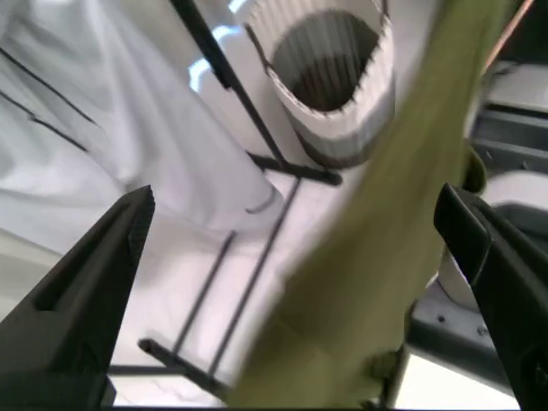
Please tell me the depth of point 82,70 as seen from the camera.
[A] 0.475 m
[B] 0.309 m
[A]
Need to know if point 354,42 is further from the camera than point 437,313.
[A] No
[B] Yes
[B]
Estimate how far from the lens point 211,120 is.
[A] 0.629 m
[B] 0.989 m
[A]
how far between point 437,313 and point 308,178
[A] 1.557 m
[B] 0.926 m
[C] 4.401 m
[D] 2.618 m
[B]
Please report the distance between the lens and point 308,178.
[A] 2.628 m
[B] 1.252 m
[B]
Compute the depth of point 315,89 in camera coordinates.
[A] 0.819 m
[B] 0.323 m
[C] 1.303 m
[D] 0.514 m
[C]
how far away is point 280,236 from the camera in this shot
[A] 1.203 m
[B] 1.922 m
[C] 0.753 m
[A]
